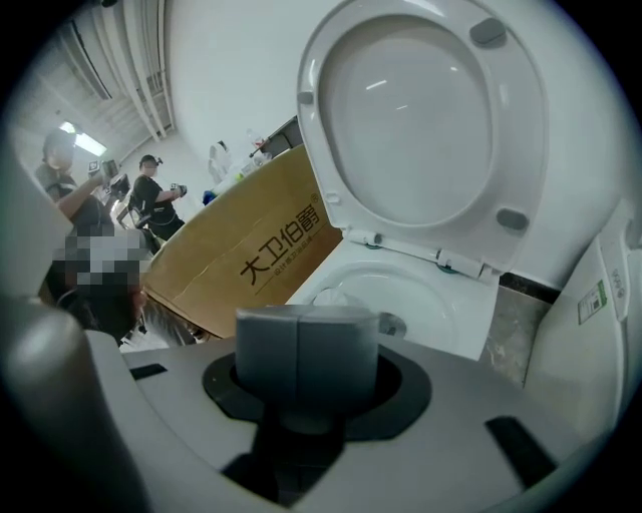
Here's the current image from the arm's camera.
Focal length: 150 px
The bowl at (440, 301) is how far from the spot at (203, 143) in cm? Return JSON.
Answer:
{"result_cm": 259.7}
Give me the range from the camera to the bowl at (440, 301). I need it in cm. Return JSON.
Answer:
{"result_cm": 22.0}
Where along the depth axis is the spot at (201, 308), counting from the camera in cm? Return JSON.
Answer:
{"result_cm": 37.2}
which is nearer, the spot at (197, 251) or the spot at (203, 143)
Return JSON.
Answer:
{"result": "spot at (197, 251)"}
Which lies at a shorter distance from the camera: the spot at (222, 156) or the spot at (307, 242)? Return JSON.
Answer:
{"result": "spot at (307, 242)"}
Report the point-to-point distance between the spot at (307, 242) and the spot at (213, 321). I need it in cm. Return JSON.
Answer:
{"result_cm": 42.1}
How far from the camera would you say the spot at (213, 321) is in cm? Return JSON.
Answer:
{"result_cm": 40.2}
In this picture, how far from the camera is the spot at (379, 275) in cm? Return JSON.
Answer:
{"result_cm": 35.4}
